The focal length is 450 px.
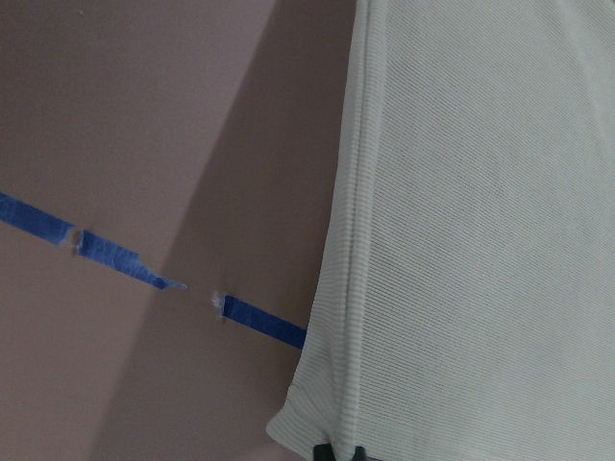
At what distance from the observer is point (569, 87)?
0.306 metres

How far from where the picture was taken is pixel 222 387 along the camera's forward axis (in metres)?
0.214

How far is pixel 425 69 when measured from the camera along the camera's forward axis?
0.250 meters

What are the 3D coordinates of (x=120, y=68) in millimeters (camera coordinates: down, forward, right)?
(-70, 189, -79)

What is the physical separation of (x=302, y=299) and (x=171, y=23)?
143 mm

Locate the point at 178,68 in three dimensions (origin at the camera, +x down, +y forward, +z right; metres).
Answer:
(-0.073, 0.199, -0.058)

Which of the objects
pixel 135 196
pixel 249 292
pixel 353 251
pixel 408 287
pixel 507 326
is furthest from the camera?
pixel 507 326

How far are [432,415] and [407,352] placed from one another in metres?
0.042

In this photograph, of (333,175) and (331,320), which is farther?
(333,175)

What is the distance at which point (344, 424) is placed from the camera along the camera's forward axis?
0.157 m

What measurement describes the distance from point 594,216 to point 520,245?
3.28 inches

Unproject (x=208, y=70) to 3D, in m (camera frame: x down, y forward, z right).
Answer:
(-0.075, 0.205, -0.046)

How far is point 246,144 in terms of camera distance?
215 mm

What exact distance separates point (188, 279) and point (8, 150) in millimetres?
88

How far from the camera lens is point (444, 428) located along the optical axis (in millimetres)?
262

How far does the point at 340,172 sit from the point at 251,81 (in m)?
0.068

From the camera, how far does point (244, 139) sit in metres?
0.214

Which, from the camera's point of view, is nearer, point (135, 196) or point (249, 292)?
point (135, 196)

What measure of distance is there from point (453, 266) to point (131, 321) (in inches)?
6.96

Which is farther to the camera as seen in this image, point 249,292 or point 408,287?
point 408,287

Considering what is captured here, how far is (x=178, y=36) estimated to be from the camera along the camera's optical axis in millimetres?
198

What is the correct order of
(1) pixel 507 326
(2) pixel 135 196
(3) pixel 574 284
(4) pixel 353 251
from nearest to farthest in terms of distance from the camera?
(4) pixel 353 251
(2) pixel 135 196
(1) pixel 507 326
(3) pixel 574 284

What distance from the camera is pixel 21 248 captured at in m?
0.177
